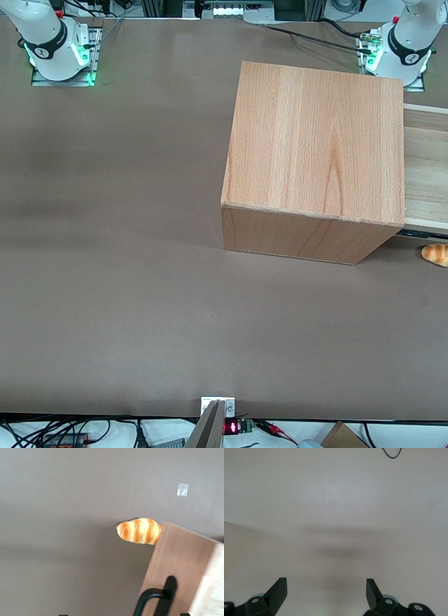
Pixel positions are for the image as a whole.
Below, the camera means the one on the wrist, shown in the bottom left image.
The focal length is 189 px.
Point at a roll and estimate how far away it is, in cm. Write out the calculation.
Pixel: (138, 531)
Endpoints: (138, 543), (139, 518)
Size in pixels = √((139 - 138)² + (543 - 518)²) = 25 px
Real size ≈ 5.9 cm
Depth = focal length × real size / size in pixels = 189 × 5.9 / 25 = 44.6 cm
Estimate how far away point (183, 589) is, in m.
0.20
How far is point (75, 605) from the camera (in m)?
0.49
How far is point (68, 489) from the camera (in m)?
0.41
